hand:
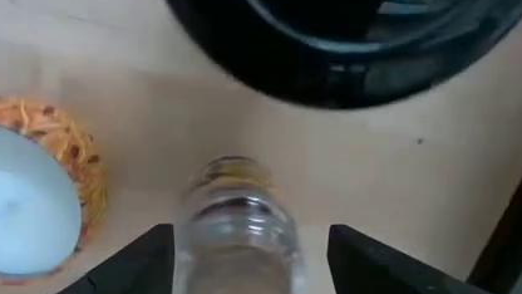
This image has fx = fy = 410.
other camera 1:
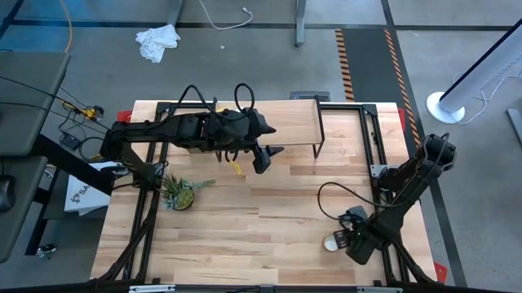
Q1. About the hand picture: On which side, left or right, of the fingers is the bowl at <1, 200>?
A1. For the bowl at <1, 200>, it's left.

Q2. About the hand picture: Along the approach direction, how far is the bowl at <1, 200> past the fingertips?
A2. The bowl at <1, 200>: 2.3 centimeters.

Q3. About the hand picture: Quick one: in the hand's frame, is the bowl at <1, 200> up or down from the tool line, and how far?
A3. Moving 0.1 centimeters up aligns it.

